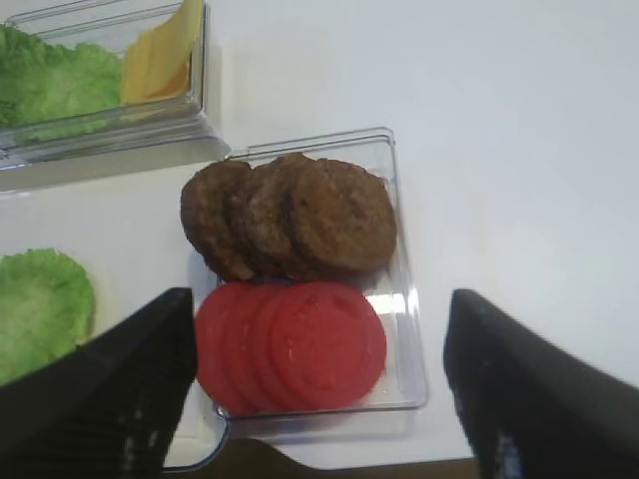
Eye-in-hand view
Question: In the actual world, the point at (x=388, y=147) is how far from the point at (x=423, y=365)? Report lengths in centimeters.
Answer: roughly 15.9 centimetres

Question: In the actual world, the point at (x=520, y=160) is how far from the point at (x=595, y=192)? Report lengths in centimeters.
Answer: roughly 5.7 centimetres

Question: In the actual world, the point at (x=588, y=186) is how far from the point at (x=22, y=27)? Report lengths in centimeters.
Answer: roughly 56.3 centimetres

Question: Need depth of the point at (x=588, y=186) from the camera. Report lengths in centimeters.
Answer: roughly 36.4 centimetres

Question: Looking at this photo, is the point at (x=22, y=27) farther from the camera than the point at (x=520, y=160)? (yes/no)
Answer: yes

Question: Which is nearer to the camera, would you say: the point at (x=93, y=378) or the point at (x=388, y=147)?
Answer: the point at (x=93, y=378)

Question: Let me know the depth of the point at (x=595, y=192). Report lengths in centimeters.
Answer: roughly 36.1 centimetres

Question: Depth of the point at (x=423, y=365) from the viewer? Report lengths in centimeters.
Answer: roughly 33.5 centimetres

